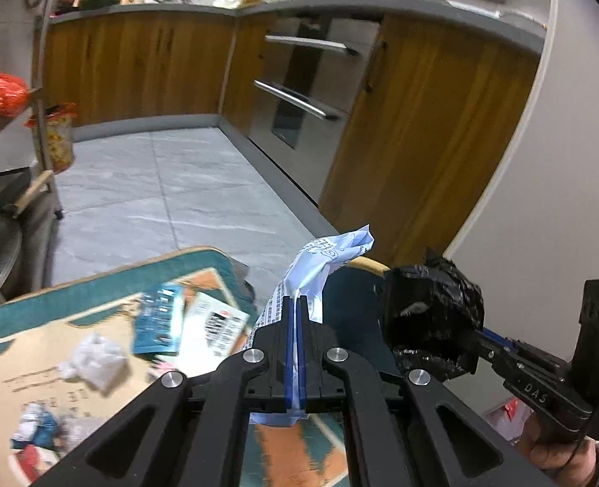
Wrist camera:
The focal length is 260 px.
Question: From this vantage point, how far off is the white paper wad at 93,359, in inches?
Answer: 7.2 in

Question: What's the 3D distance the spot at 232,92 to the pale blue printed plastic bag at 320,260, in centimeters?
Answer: 145.1 cm

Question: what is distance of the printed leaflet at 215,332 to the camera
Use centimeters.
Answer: 27.7 cm

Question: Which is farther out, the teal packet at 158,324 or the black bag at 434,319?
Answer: The teal packet

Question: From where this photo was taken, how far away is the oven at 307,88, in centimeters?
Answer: 74.3 cm

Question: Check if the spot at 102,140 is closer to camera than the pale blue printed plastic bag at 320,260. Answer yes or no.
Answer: No

